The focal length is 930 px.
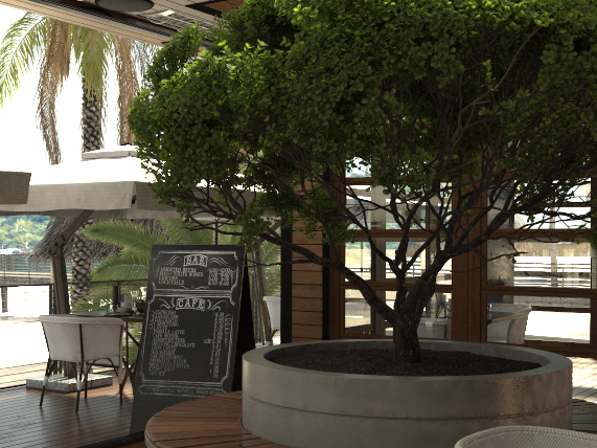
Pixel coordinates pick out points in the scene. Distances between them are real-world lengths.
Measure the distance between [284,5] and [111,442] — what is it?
152 inches

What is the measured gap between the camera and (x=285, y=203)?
18.0 feet

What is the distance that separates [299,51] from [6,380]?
2113 cm

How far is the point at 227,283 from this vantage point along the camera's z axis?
6.88 meters

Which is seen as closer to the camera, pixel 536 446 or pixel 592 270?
pixel 536 446

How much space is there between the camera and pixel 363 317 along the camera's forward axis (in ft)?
26.2

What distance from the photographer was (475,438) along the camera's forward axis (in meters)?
3.03

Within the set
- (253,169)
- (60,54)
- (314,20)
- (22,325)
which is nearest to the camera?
(314,20)

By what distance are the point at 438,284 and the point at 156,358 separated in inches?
93.5

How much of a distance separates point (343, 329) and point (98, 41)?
22.8ft

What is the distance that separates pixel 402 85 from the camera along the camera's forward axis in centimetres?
330

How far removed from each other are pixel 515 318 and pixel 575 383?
2.16 feet

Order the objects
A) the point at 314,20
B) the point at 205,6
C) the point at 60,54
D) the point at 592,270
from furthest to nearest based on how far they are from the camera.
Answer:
the point at 60,54 → the point at 592,270 → the point at 205,6 → the point at 314,20

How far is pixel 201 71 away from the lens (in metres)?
3.60

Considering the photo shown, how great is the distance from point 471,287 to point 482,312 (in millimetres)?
219

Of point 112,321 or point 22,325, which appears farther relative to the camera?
point 22,325

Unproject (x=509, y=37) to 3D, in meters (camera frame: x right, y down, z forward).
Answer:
(0.79, -0.70, 3.48)

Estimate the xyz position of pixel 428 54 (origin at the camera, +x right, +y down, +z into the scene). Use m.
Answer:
(0.45, -0.59, 3.26)

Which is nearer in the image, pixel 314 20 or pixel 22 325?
pixel 314 20

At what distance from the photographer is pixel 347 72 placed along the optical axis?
10.7 feet

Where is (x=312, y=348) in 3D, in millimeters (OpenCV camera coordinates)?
(76, 693, 5164)

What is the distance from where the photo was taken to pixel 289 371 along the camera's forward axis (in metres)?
4.07

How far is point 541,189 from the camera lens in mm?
5311
